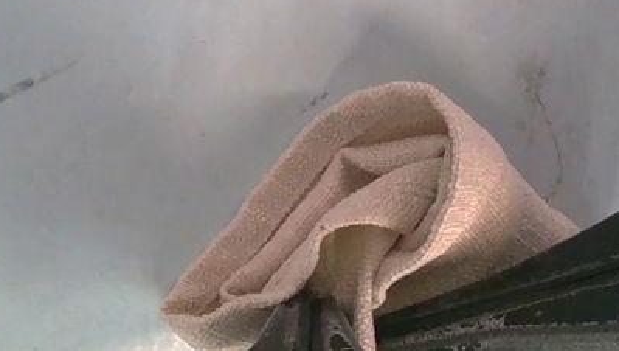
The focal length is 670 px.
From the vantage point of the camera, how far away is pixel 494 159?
134 millimetres

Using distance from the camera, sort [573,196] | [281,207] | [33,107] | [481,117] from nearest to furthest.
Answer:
1. [33,107]
2. [281,207]
3. [481,117]
4. [573,196]

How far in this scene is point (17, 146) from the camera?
4.84 inches

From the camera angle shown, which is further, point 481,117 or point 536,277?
point 481,117

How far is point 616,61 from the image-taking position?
0.187 m

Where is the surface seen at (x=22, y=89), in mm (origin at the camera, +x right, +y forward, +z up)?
(-51, 121, 15)

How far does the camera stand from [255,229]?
14.2 cm

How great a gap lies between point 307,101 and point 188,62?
2.8 cm

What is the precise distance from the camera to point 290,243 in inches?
5.51

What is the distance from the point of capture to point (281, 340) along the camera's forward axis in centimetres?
11.1

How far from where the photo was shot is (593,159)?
193 mm

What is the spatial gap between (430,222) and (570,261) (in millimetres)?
32

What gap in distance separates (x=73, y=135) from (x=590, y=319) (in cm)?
10.5

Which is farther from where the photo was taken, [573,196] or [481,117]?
[573,196]

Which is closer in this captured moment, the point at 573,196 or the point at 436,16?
the point at 436,16

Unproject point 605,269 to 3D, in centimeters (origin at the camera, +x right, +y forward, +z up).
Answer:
(6.0, 13.2, -1.9)

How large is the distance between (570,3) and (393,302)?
0.299ft

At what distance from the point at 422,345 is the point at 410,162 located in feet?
0.126

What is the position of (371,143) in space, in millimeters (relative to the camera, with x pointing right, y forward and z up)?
(13, 144, 7)

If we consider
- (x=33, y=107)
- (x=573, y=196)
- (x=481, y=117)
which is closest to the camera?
(x=33, y=107)

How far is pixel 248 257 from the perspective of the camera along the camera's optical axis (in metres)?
0.142

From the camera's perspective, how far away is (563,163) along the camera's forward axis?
0.615 ft
